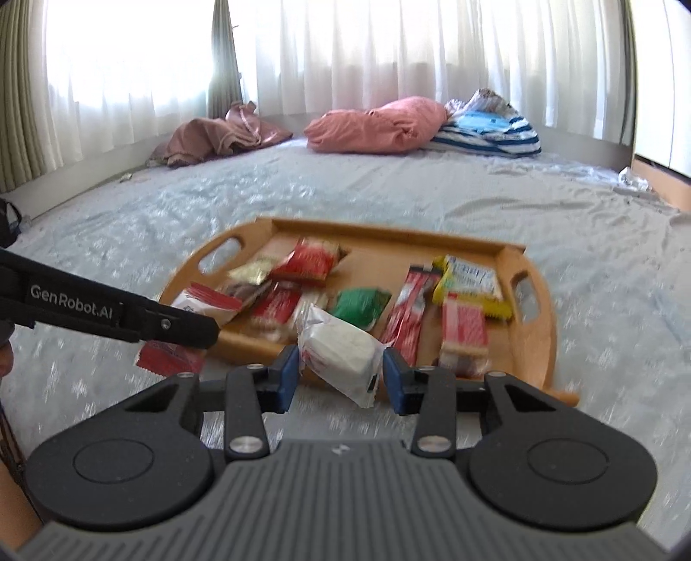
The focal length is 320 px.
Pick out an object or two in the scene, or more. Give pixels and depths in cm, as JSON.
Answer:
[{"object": "tray", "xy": [540, 345], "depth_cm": 21.2}, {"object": "bedspread", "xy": [605, 281], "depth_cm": 32.5}, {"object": "white curtains", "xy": [389, 56], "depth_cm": 139.6}]

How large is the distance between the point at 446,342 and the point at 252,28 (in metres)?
2.048

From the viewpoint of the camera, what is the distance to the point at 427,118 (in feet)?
3.647

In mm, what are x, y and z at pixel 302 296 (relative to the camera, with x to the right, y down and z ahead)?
(-36, 18, 293)

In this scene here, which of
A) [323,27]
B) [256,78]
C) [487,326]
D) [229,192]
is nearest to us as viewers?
[487,326]

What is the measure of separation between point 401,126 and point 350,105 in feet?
2.275

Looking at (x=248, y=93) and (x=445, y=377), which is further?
(x=248, y=93)

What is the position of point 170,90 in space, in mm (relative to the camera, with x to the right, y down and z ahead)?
(-903, -979, 1314)

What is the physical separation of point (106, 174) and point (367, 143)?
118.1cm

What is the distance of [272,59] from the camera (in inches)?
61.02

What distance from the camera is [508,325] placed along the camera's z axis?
264 mm

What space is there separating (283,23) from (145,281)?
5.831ft

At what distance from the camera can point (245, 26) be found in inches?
57.26

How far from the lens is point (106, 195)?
0.909 meters

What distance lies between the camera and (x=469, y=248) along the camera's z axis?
389 millimetres

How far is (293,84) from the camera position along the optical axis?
1608 millimetres

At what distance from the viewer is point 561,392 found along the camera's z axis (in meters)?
0.172

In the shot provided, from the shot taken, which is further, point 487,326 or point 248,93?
point 248,93
